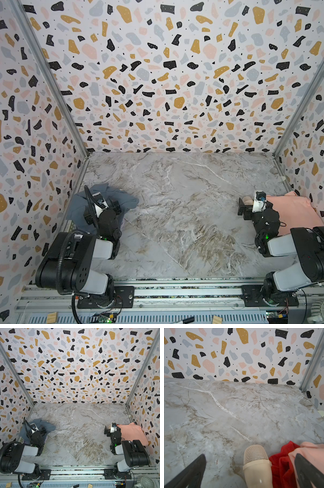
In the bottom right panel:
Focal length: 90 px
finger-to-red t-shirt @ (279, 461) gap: 8.6 cm
